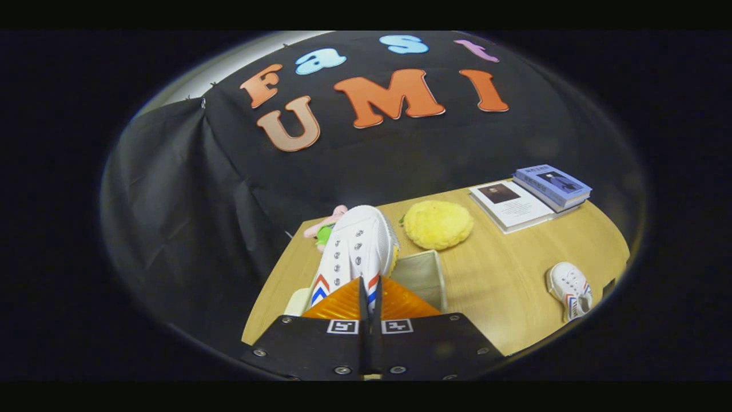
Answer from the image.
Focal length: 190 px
white book position in the image: <512, 208>
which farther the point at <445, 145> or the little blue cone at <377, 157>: no little blue cone in view
